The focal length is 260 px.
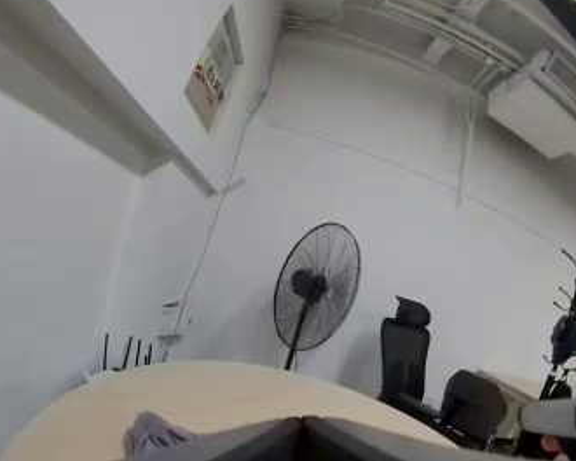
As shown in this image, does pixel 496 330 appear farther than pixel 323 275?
Yes

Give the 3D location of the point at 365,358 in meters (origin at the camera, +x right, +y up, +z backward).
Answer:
(0.590, -0.944, -1.748)

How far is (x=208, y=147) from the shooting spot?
142.5 centimetres

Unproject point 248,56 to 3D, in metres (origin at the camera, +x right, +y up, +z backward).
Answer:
(-0.240, 1.089, -1.544)

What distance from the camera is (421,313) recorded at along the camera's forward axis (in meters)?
1.48

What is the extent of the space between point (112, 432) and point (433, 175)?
2.38 metres

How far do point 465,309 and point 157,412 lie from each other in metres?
2.25

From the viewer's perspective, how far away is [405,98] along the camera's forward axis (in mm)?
2077

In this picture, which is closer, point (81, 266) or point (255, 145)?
point (81, 266)

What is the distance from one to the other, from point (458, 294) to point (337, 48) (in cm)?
228.3

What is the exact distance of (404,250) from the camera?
188.7 centimetres

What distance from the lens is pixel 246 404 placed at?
20.63 inches

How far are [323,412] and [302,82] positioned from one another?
7.274ft

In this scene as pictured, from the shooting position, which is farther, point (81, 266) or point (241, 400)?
point (81, 266)

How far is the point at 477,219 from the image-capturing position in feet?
6.41

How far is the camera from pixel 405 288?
72.50 inches

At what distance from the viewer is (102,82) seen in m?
0.66
